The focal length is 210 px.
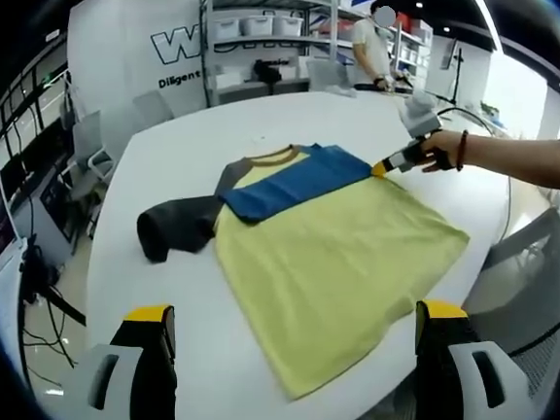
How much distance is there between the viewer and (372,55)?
1.176m

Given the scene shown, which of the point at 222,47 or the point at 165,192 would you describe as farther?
the point at 222,47

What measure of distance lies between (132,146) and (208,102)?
196.3cm

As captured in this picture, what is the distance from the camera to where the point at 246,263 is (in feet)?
0.851

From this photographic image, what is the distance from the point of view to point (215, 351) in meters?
0.176

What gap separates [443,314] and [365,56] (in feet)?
5.880

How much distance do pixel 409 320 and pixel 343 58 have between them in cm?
368.9

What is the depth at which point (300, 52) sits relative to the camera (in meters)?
2.411

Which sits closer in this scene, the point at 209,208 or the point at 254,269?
the point at 254,269

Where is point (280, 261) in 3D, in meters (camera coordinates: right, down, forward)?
(0.000, 0.066, 0.262)

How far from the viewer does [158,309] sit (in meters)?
0.088

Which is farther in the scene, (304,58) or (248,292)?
(304,58)

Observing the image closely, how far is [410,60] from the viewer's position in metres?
2.574

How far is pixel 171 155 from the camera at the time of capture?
0.538 m

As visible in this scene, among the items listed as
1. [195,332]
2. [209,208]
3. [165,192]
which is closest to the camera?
[195,332]

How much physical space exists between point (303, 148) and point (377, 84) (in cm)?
133.1

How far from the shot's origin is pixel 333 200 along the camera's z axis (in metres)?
0.345

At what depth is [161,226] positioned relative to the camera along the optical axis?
270mm

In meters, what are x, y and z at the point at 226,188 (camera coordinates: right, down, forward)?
(-0.102, -0.041, 0.378)

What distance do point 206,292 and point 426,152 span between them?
406 millimetres

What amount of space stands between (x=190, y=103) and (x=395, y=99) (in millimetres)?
2240

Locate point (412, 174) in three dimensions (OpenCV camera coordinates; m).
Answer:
(0.309, -0.086, 0.407)

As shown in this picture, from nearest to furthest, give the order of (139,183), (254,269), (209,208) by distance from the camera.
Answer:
(254,269) < (209,208) < (139,183)
